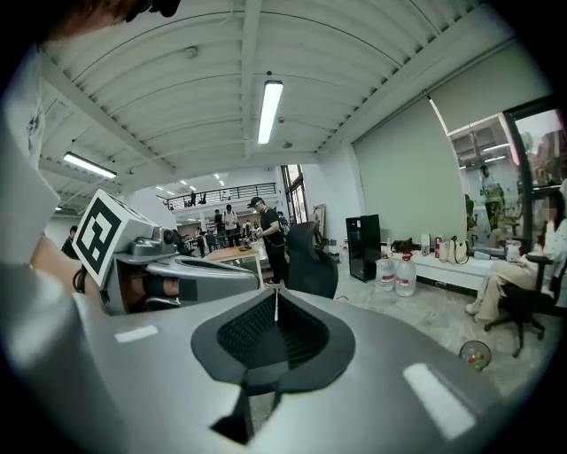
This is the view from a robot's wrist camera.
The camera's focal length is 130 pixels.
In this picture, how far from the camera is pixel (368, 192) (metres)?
2.34 m or so.
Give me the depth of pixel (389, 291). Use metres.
About 1.44 m.
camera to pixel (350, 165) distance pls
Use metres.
About 2.48 m.
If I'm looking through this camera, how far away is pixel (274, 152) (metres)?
About 3.24 m from the camera.
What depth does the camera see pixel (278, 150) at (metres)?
Approximately 3.09 m.
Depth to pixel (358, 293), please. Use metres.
Depth: 1.63 m.
